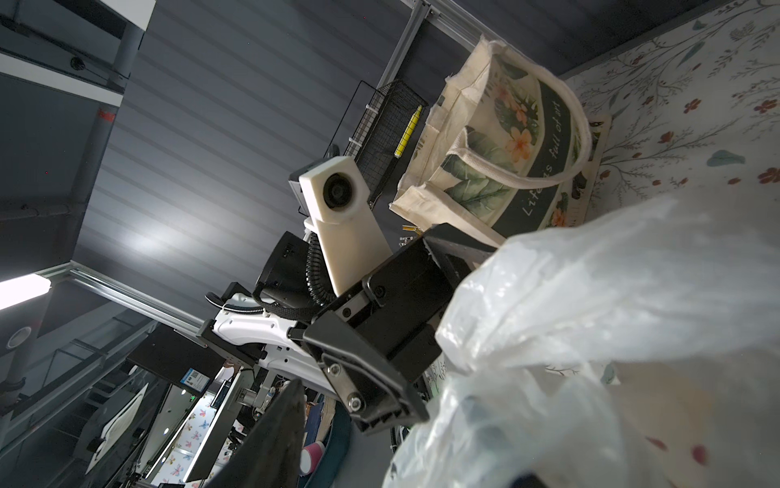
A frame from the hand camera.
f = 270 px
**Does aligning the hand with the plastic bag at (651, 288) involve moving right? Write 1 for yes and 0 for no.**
1

